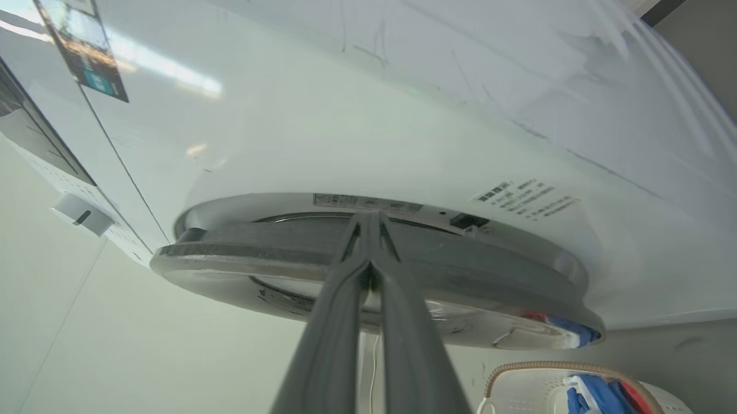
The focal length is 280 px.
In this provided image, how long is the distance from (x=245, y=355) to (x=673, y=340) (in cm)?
115.5

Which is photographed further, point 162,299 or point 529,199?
point 162,299

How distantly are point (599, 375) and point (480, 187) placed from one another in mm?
472

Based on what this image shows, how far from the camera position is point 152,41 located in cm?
10.8

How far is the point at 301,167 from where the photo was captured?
15.8 cm

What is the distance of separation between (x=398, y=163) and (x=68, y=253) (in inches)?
56.66

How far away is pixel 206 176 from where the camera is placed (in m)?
0.178

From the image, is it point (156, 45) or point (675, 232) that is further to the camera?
point (675, 232)

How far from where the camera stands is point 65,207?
0.276 m

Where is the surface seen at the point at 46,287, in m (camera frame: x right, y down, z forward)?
(-1.122, 0.288, 0.945)

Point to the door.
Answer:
[259,252]

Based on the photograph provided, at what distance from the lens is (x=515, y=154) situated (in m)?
0.141

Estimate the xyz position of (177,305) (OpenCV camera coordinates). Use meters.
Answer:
(-0.700, 0.370, 1.047)

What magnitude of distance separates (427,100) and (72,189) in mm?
307

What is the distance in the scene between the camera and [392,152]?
0.473ft

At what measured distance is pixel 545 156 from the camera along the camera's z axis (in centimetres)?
14.5

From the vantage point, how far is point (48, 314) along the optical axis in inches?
35.87

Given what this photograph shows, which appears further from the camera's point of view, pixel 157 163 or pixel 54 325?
pixel 54 325
